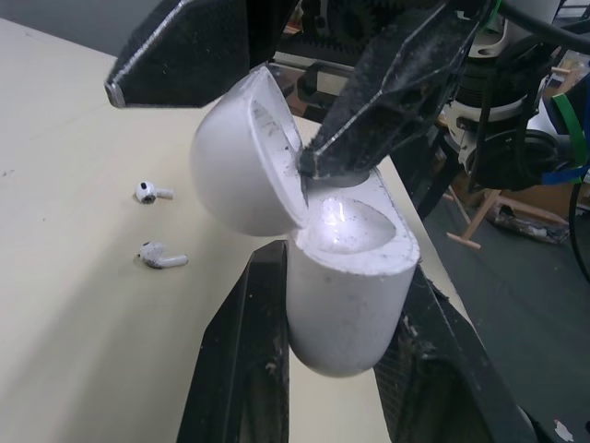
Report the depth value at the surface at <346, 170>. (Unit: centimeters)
Roughly 6.9 centimeters.
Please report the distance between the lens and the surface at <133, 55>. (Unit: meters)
Depth: 0.062 meters.
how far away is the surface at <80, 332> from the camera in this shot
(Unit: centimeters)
Roughly 17.7 centimeters.
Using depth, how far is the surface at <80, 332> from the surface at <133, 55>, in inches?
They're about 6.4 inches apart.
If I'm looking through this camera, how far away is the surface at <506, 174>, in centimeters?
Looks like 27.6 centimeters.
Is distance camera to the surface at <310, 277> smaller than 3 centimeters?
No
